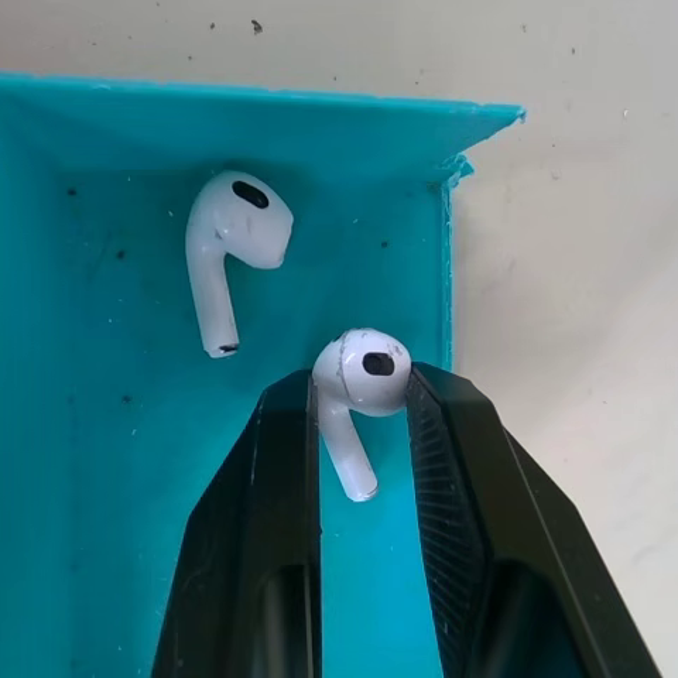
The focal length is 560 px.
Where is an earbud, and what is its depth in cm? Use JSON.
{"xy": [240, 219], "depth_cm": 10.1}
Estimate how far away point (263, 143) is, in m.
0.096
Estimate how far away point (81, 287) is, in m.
0.109
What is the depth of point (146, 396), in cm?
11.1
